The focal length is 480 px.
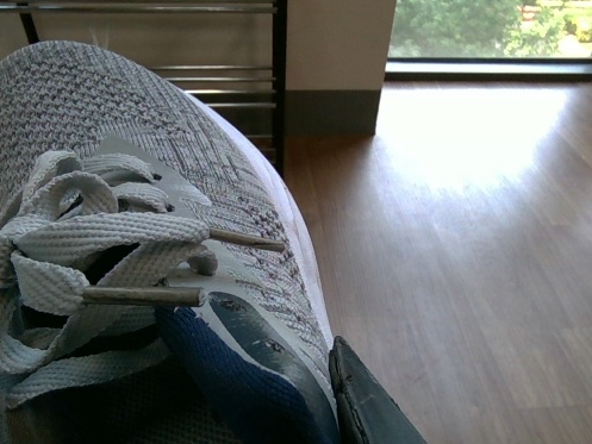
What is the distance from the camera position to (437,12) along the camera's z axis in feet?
4.69

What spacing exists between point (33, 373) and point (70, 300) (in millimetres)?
22

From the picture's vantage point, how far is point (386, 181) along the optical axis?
1021 millimetres

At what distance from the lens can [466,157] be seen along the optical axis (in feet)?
3.67

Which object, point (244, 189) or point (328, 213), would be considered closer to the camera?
point (244, 189)

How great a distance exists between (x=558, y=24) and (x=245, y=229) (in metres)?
1.69

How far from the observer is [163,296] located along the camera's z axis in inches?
2.83

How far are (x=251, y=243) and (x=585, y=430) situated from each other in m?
0.67

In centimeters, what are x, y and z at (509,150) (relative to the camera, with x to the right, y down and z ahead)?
(51.4, -17.1, 116.2)

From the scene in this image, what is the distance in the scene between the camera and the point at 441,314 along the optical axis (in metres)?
0.73

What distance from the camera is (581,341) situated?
712mm

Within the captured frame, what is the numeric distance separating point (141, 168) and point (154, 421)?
0.196 feet

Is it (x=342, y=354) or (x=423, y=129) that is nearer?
(x=342, y=354)

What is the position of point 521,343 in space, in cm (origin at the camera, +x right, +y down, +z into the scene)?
(33.4, 18.1, 70.1)

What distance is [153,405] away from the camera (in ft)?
0.29

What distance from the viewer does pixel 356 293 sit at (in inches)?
29.83

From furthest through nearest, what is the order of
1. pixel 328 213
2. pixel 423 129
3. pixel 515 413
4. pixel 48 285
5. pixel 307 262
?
pixel 423 129 → pixel 328 213 → pixel 515 413 → pixel 307 262 → pixel 48 285

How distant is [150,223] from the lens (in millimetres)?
81

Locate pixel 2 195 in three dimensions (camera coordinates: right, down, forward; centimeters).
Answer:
(-8.9, -0.8, 14.2)

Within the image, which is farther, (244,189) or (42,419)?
(244,189)

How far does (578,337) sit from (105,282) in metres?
0.80

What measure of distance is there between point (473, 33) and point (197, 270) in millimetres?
1604

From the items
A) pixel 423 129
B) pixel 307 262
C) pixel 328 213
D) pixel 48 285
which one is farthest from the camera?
pixel 423 129
